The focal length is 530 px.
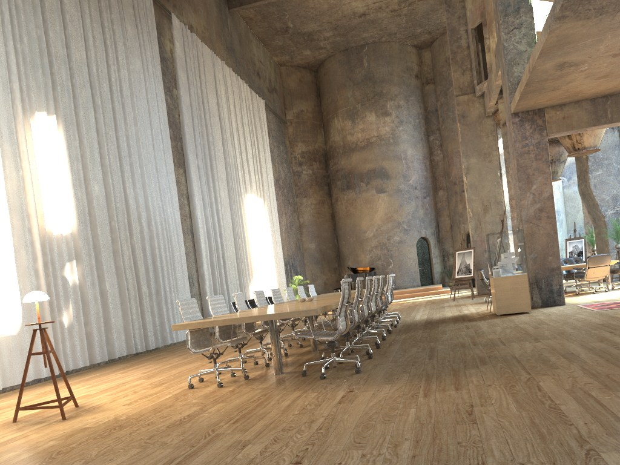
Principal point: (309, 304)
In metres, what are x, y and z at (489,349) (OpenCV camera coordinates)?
(2.10, 0.52, 6.22)

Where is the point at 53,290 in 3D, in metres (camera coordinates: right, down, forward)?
(-4.17, -0.23, 8.65)

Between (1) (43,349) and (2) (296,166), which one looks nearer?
(1) (43,349)

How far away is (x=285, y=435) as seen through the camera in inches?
143

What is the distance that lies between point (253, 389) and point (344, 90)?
22.1 meters

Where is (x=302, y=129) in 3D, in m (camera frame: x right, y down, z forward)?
(-0.37, -8.46, 25.70)

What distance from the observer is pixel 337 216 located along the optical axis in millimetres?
26141

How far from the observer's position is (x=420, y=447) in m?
3.02

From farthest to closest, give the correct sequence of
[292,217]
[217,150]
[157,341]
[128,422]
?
[292,217] > [217,150] > [157,341] > [128,422]

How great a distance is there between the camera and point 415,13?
71.5 feet

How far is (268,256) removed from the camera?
19.9 metres

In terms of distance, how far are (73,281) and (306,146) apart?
18524 millimetres

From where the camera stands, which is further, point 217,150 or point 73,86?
point 217,150

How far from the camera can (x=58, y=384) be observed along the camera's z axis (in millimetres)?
7971

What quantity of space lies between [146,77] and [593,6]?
956cm

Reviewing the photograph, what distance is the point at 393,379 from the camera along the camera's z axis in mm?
5091

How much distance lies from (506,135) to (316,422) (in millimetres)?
16793

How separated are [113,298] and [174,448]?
7306 millimetres

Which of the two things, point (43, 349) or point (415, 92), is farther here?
point (415, 92)

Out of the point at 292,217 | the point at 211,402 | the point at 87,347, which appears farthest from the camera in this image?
the point at 292,217

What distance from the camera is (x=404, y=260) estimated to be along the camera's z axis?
24425mm

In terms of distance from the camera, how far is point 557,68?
8227mm

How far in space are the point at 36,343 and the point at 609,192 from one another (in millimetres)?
15735
